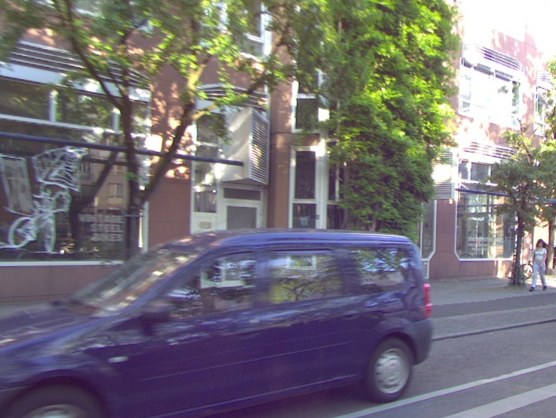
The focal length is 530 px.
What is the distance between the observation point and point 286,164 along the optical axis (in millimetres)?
14029

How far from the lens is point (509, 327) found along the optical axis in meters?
8.89

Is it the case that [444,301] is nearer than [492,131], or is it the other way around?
[444,301]

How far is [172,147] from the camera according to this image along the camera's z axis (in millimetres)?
13289

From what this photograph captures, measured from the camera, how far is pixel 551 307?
426 inches

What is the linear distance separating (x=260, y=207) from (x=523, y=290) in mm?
8114

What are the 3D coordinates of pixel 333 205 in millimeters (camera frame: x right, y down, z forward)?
(1460, -89, 13953)

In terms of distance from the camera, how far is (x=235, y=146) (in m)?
13.3

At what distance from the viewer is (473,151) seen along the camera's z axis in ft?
62.3

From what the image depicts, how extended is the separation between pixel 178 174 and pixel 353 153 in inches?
170

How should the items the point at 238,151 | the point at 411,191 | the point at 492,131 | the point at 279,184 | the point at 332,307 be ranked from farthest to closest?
the point at 492,131, the point at 411,191, the point at 279,184, the point at 238,151, the point at 332,307

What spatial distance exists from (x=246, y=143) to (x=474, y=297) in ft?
22.1

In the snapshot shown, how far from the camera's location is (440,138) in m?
15.2

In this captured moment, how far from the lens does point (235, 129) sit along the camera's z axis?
13357 mm

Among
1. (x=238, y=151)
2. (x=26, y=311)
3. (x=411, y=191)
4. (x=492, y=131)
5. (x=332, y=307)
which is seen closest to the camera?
(x=26, y=311)

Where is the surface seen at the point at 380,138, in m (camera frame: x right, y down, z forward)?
(2.73, -1.82, 14.07)

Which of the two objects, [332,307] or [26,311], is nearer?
[26,311]

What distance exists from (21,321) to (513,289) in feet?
46.8

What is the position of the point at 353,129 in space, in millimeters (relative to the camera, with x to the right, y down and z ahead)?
(1943, -1959, 13578)

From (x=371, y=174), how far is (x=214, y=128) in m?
4.22

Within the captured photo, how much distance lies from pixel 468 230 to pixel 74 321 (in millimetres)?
22591

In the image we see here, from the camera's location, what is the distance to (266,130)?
1413 cm

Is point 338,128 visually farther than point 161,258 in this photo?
Yes
